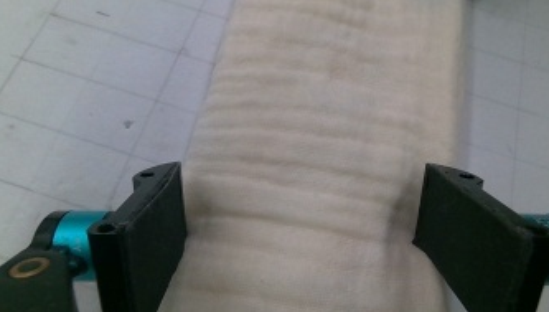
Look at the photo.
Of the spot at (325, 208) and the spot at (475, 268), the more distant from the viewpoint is the spot at (325, 208).
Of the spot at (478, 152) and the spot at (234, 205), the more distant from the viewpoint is the spot at (478, 152).
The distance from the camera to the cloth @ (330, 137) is eleven centimetres.
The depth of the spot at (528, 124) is thirteen centimetres.
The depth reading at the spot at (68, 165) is eleven centimetres.
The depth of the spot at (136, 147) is eleven centimetres.
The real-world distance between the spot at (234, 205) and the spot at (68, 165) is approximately five centimetres.
